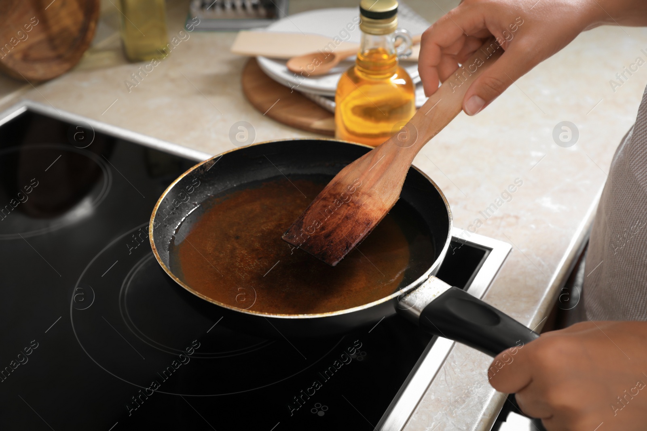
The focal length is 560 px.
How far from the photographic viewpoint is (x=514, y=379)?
15.7 inches

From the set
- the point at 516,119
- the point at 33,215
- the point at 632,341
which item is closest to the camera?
the point at 632,341

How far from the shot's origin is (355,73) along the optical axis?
30.3 inches

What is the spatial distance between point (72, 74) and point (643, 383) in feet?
3.26

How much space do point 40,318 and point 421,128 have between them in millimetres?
451

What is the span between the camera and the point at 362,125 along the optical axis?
773mm

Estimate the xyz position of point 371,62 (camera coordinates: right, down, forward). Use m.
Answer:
(0.06, -0.21, 0.75)

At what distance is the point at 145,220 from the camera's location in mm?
707

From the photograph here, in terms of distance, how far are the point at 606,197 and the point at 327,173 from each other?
318 mm

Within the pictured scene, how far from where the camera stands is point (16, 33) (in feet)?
2.99

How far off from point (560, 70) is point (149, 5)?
0.74 m

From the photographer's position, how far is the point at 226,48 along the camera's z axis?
1.09m

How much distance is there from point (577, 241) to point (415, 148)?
0.25 m

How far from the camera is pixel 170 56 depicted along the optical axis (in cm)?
106

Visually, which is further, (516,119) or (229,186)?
(516,119)

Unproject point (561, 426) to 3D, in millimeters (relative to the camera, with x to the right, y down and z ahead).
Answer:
(169, 150, 400)

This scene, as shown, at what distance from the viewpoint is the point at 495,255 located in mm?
626

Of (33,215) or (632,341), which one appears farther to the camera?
(33,215)

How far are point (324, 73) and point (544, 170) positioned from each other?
1.20ft

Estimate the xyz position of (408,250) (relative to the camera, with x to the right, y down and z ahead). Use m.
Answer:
(0.09, 0.04, 0.61)

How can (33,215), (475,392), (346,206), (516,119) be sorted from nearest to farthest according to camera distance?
(475,392)
(346,206)
(33,215)
(516,119)

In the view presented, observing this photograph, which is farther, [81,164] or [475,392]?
[81,164]

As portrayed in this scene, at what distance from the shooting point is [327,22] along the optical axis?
106 centimetres
